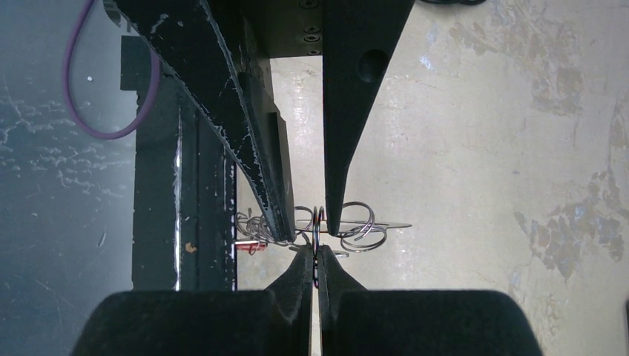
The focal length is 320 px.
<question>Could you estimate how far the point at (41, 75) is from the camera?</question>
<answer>approximately 14.2 inches</answer>
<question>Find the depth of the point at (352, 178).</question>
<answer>approximately 15.9 inches</answer>
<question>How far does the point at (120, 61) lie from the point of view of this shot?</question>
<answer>approximately 14.7 inches</answer>
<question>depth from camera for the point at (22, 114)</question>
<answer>approximately 13.9 inches</answer>
